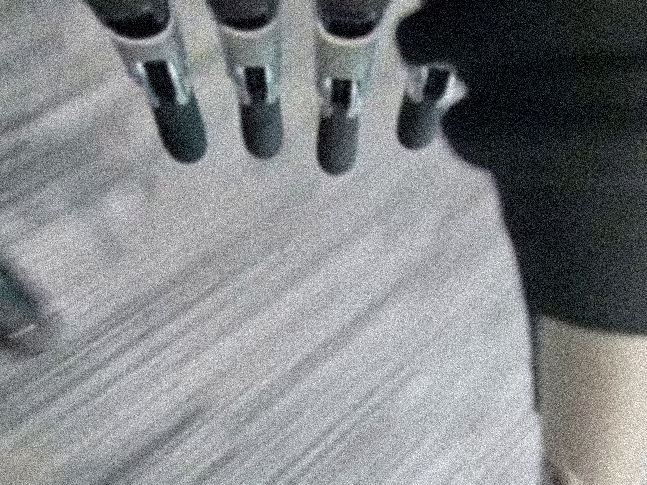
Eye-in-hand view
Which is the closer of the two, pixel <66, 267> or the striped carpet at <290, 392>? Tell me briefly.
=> Closer: pixel <66, 267>
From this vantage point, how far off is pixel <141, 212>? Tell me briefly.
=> Estimated at 0.585 m.
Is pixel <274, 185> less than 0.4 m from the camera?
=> No
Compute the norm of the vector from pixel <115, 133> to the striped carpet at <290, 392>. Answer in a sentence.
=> That's roughly 0.395 m.
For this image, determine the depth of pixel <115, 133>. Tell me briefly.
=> Approximately 0.584 m.
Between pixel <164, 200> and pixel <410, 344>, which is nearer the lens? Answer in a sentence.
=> Pixel <164, 200> is closest.
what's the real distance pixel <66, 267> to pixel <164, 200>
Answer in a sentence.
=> That's roughly 0.138 m.
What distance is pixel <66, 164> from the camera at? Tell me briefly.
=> 0.557 m, roughly.
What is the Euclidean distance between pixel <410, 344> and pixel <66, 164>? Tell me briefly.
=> Somewhere around 0.533 m.
